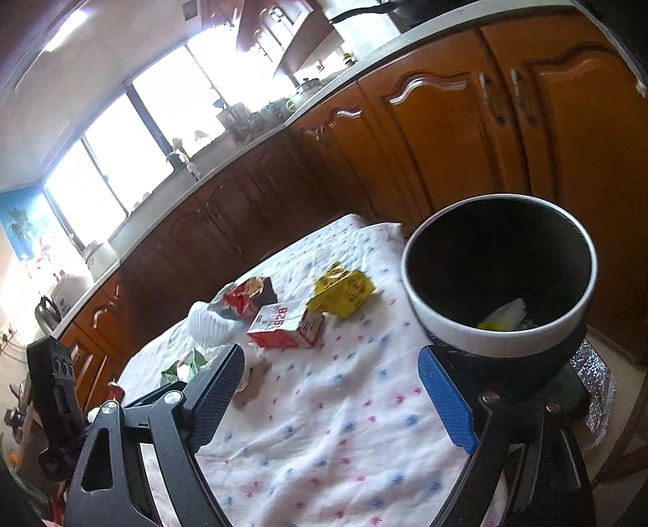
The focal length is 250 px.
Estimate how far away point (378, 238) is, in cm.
35.7
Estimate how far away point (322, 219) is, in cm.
168.2
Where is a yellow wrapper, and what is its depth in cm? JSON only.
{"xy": [340, 290], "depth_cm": 25.3}
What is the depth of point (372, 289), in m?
0.268
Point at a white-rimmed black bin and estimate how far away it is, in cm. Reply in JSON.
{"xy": [482, 253], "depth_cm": 27.8}
